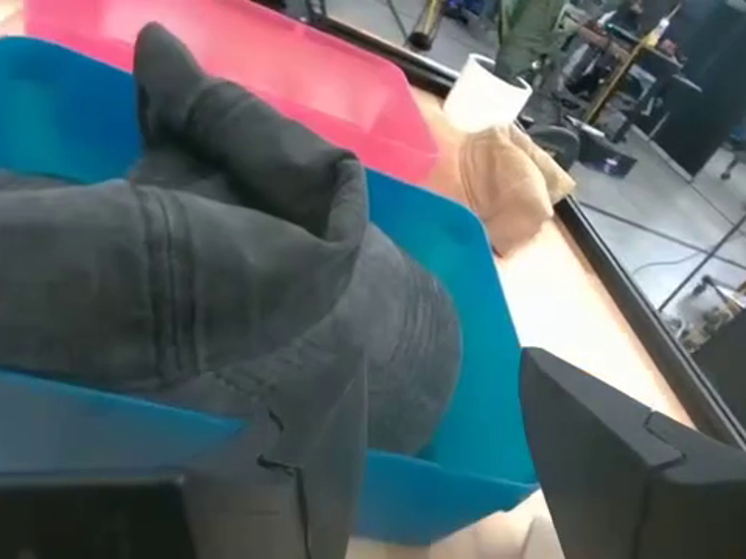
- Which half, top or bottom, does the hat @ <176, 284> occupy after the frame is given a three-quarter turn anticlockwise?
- Top
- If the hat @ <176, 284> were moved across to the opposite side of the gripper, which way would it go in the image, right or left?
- Right
